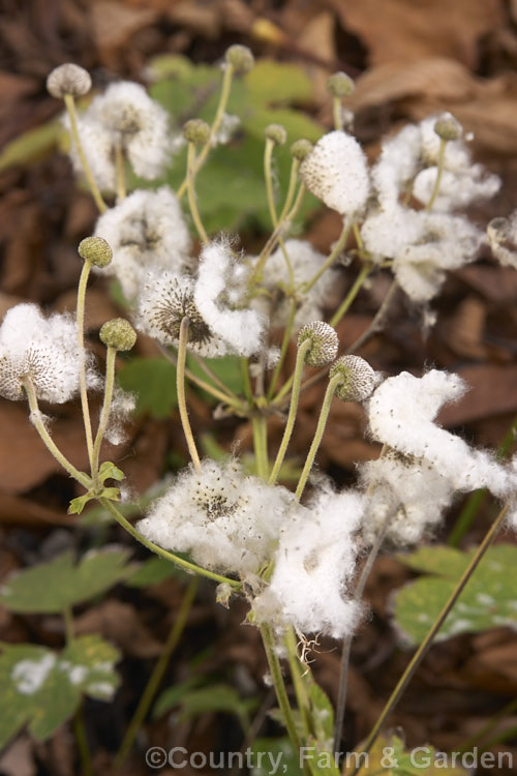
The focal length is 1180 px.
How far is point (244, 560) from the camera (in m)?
0.400
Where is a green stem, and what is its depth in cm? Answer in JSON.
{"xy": [83, 362], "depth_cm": 40.2}
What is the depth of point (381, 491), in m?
0.426
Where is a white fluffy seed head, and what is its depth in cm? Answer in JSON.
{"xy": [337, 173], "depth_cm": 46.1}
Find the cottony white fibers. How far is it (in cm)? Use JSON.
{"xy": [220, 517], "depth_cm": 40.2}
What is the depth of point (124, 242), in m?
0.486
